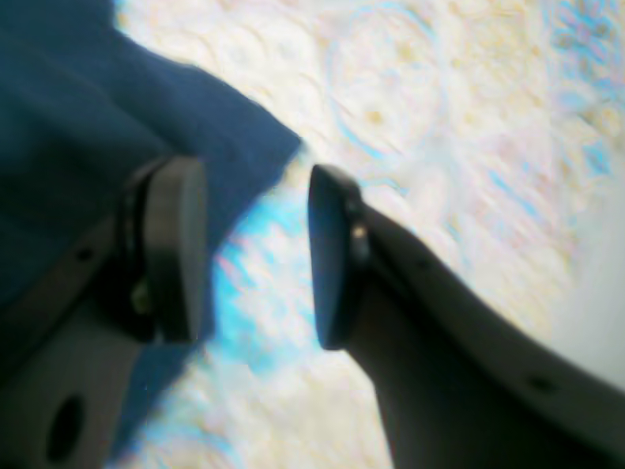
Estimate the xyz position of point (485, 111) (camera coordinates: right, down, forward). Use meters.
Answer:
(0.111, -0.081, 0.300)

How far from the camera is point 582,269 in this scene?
14.44 inches

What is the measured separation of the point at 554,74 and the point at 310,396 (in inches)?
11.00

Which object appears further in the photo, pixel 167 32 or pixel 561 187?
pixel 561 187

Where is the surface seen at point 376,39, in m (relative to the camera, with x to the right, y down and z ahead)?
(0.036, -0.112, 0.252)

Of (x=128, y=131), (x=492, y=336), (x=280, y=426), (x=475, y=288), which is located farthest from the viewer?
(x=475, y=288)

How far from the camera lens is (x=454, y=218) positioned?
0.969 feet

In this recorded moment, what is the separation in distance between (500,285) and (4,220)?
304 mm

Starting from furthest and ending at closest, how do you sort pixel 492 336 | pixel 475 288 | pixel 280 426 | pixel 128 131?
1. pixel 475 288
2. pixel 280 426
3. pixel 128 131
4. pixel 492 336

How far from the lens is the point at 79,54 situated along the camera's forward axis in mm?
174

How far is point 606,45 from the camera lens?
0.357m

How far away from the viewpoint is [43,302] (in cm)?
6.6

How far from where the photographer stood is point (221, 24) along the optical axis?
0.206 meters

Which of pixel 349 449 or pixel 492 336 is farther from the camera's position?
pixel 349 449

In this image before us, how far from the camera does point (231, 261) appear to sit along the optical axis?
0.724 ft

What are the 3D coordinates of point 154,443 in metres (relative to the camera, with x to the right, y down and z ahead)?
(-0.079, 0.104, 0.208)

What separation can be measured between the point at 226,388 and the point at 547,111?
0.947 feet

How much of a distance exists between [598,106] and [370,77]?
0.210m

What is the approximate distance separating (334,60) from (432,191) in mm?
102

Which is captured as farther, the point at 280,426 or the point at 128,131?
the point at 280,426

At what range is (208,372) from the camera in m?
0.220

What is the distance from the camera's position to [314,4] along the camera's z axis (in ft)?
0.754

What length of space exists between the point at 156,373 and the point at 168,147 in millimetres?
111
